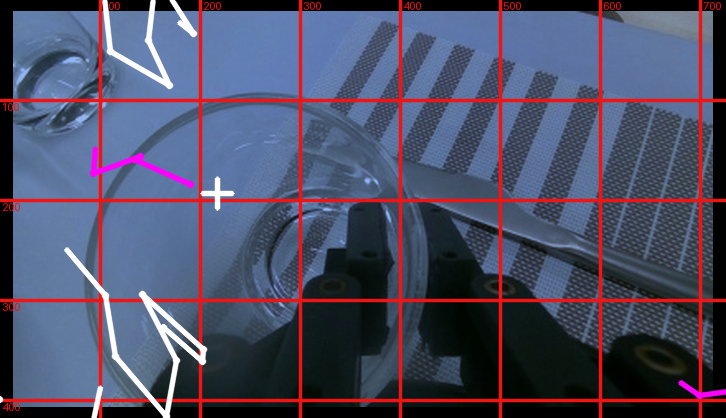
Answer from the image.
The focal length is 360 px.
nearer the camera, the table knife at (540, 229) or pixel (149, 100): the table knife at (540, 229)
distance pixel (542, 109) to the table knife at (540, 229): 6.4 cm
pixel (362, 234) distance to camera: 9.0 cm
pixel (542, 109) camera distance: 17.8 cm
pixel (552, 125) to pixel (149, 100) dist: 22.0 cm
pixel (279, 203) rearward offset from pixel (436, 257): 9.2 cm
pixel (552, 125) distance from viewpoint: 17.4 cm
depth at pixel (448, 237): 8.9 cm
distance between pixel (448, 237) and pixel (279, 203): 10.5 cm
